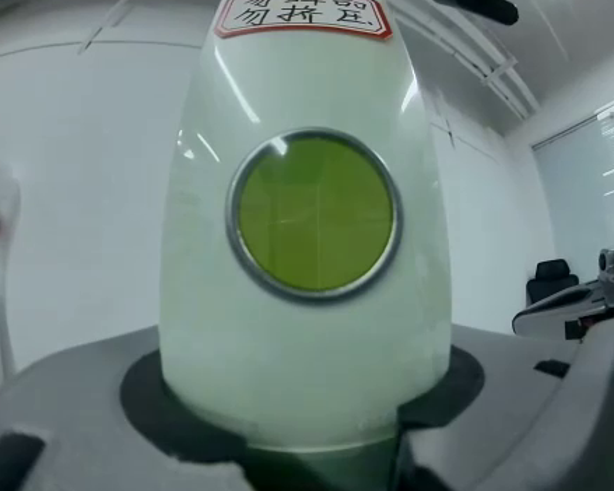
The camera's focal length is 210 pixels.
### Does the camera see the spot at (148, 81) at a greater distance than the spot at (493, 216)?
no

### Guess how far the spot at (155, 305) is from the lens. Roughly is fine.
I'd estimate 593mm.

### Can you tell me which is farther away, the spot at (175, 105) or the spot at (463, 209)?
The spot at (463, 209), by depth.

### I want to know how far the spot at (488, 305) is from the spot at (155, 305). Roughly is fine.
My estimate is 1809mm.

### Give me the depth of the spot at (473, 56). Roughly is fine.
Estimated at 960mm.

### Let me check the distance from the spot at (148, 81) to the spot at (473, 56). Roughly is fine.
Estimated: 2139mm.

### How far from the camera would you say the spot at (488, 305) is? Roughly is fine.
The spot at (488, 305) sits about 1182mm away.

